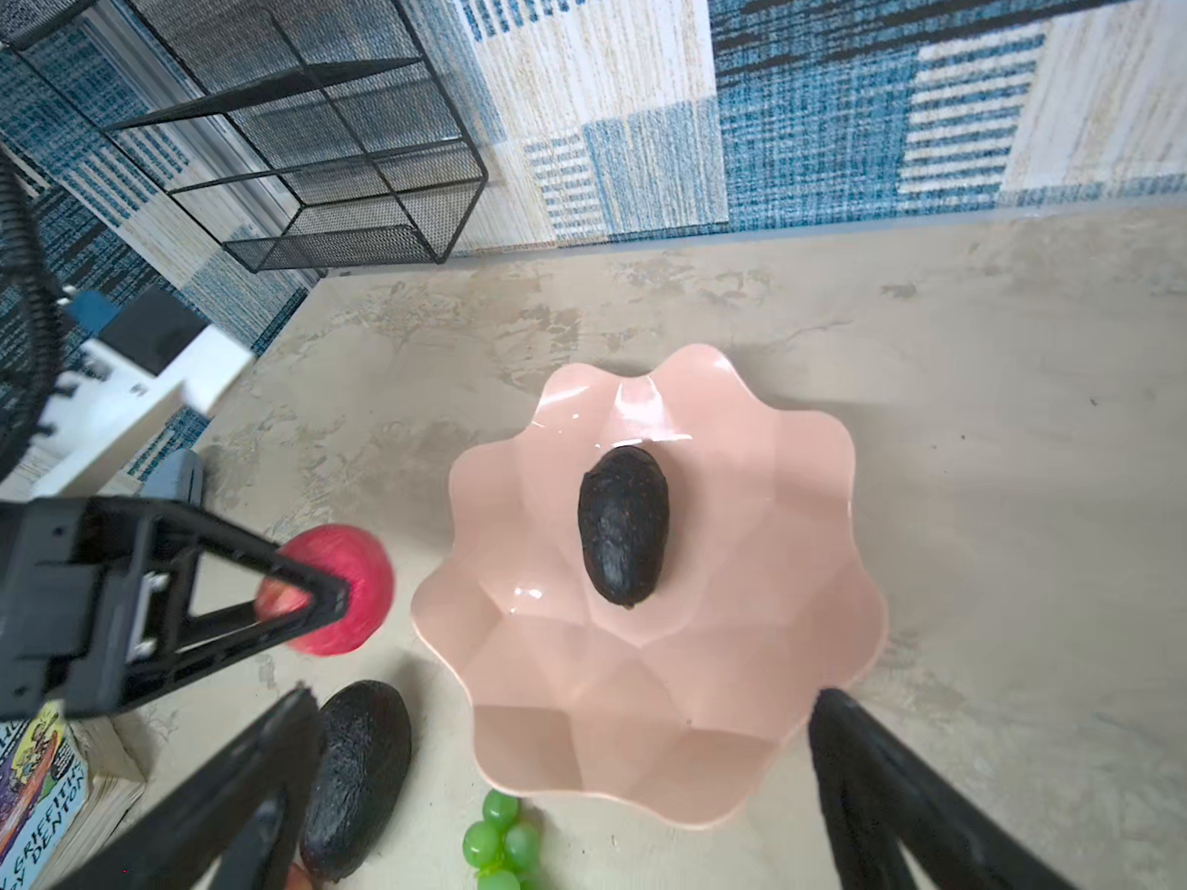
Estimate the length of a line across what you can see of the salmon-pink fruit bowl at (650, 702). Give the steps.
Physical size ≈ 23.9 cm
Edge pixels: (477, 762), (805, 411)
Size in the image = √((805 - 477)² + (762 - 411)²) = 480 px
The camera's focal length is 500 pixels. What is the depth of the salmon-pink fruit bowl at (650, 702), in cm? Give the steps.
Distance from the camera = focal length · physical size / size in the image = 500 · 23.9 / 480 = 24.9 cm
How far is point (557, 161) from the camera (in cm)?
52.3
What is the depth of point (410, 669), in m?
0.351
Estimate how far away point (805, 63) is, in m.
0.386
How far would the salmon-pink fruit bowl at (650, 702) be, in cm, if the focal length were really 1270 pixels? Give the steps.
Distance from the camera = focal length · physical size / size in the image = 1270 · 23.9 / 480 = 63.2 cm
